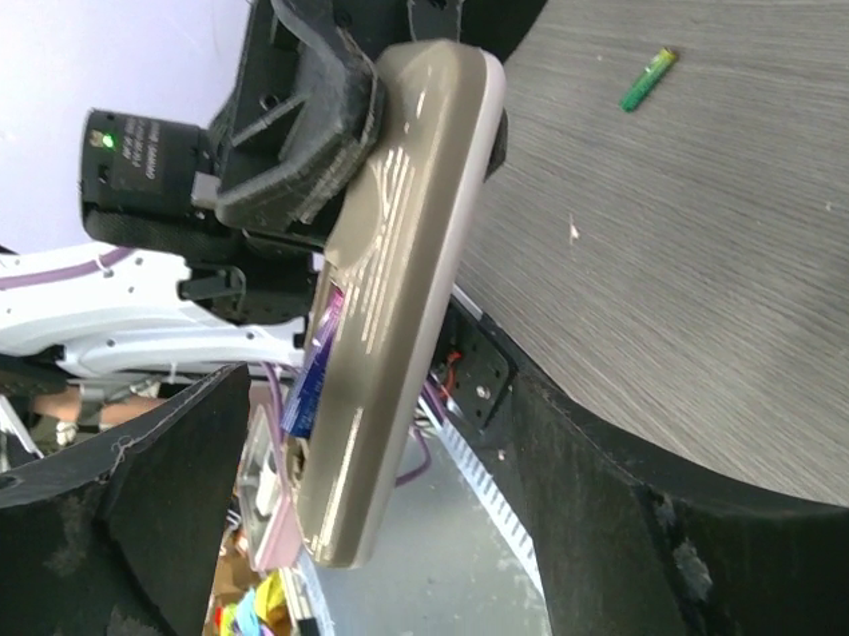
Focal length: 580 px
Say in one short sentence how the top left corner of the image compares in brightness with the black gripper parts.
The top left corner is pale and bright, while the gripper parts are very dark.
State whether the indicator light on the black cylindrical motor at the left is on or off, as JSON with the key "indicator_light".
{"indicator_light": "on"}
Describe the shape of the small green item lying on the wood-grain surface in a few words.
A slim cylinder
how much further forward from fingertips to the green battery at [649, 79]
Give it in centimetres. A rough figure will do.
Approximately 27 centimetres.
